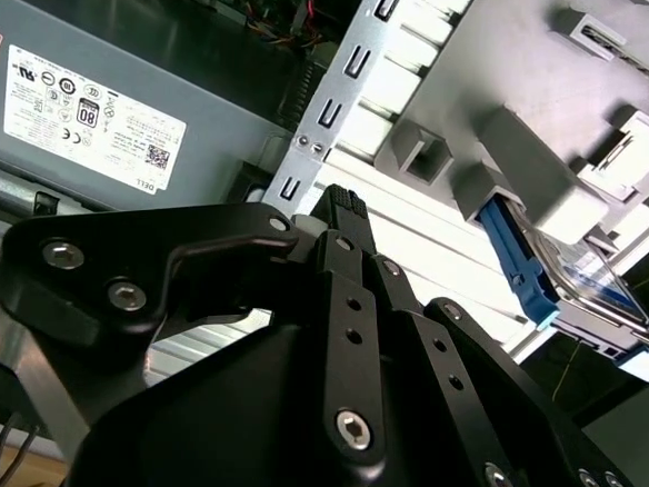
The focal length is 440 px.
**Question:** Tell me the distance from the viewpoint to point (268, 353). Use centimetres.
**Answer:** I'd say 8.2 centimetres.

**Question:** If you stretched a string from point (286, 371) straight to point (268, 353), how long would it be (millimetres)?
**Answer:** 5 millimetres

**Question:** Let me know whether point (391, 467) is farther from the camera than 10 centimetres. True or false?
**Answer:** False

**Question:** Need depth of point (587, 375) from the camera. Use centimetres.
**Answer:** 163.5 centimetres, roughly.

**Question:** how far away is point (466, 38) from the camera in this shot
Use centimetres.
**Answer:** It's roughly 31.1 centimetres from the lens.

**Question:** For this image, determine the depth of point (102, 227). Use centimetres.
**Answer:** The depth is 8.2 centimetres.

